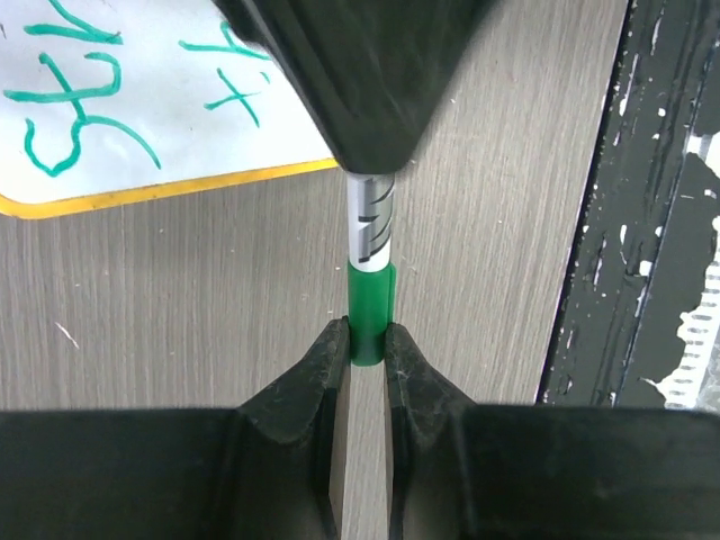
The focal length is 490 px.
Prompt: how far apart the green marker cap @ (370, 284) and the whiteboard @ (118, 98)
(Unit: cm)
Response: 15.3

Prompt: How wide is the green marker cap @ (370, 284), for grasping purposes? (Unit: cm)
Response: 1.2

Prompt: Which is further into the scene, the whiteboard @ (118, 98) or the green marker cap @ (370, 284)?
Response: whiteboard

